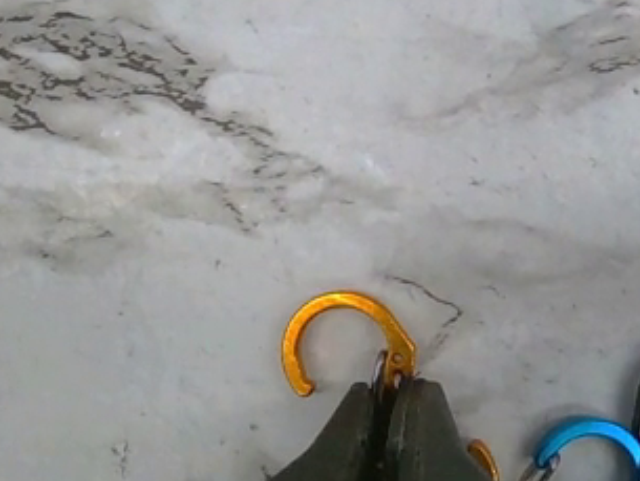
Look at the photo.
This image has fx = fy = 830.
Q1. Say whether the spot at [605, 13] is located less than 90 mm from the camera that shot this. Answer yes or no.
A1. no

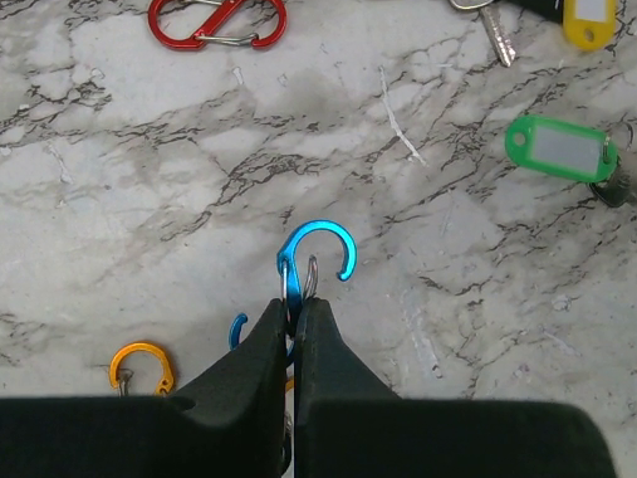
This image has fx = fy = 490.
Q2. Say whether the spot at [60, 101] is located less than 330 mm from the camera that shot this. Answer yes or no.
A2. yes

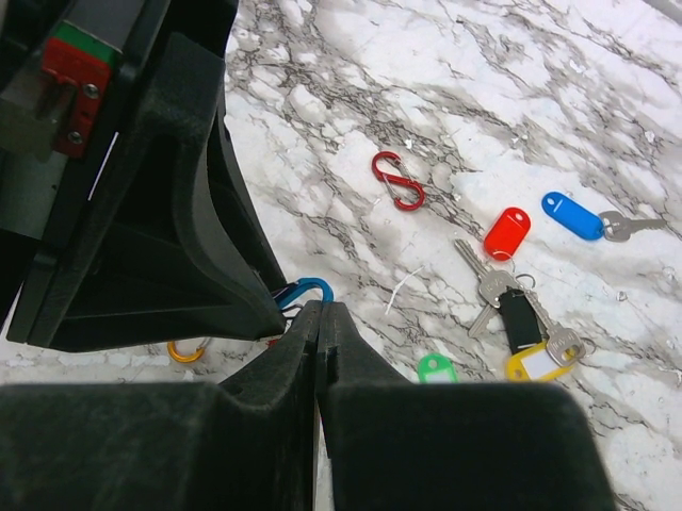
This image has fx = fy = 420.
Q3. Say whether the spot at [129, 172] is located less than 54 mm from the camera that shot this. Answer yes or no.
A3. no

